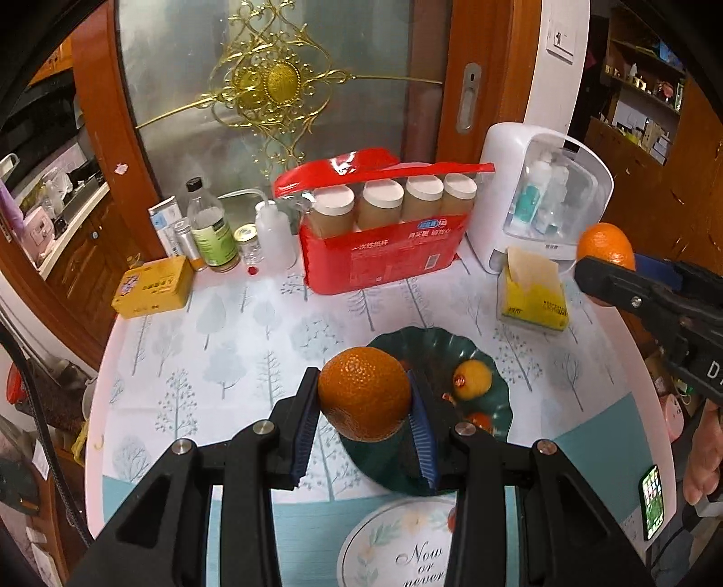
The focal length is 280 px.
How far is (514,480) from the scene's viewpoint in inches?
2.39

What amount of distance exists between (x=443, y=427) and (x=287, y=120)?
0.530m

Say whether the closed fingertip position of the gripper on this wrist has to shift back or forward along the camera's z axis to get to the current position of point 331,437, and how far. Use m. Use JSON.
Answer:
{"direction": "forward", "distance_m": 0.205}

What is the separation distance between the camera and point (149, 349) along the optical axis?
1.321 ft

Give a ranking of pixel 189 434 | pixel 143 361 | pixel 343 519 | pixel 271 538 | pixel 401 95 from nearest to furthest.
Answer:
pixel 271 538
pixel 343 519
pixel 189 434
pixel 143 361
pixel 401 95

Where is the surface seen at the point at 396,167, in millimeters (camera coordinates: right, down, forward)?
(49, -184, 336)

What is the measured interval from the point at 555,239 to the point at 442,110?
0.330 meters

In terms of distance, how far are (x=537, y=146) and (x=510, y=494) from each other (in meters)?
0.587

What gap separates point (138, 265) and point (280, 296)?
0.423 metres

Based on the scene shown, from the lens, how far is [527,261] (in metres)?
0.417

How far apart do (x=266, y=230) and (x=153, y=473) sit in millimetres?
446

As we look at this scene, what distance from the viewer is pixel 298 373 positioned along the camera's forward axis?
39.1cm

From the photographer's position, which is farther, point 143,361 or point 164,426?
point 143,361

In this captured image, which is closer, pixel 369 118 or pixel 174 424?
pixel 174 424

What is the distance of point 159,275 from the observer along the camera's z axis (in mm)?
450

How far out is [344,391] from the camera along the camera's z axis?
0.097m

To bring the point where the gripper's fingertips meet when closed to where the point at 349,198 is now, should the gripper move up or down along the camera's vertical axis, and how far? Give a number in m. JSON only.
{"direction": "up", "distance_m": 0.171}

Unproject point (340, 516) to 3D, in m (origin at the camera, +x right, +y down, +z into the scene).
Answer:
(-0.024, 0.258, 0.270)

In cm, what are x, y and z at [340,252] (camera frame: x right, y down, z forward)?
(-2.7, -7.5, 38.5)

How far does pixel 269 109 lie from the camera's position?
389 millimetres

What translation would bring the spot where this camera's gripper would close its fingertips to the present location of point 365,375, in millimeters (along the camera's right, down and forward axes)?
(2, -9, -31)

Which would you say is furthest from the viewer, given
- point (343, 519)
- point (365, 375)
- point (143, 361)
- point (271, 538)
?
point (143, 361)

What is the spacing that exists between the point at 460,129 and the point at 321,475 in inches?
25.59

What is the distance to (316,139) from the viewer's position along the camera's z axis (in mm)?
460

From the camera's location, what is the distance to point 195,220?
42.5cm

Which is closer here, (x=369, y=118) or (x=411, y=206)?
(x=411, y=206)

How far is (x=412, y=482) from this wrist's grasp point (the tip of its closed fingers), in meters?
0.246
